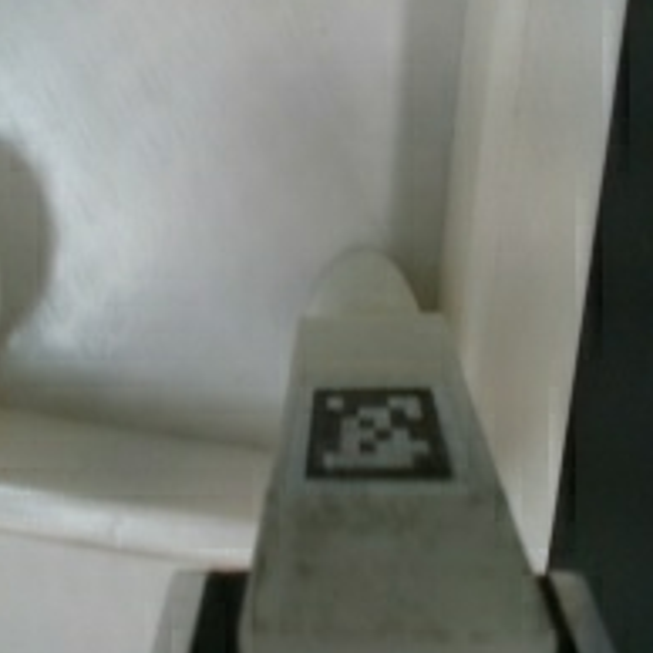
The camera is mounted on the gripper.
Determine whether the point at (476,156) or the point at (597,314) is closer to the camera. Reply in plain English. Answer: Pretty sure it's the point at (476,156).
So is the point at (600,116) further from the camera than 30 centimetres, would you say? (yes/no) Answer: no
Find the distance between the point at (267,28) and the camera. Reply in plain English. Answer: Estimated at 13.4 centimetres.
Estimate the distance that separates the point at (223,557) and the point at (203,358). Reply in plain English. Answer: roughly 3.3 centimetres
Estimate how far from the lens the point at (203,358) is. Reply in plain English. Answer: Somewhere near 14.7 centimetres.
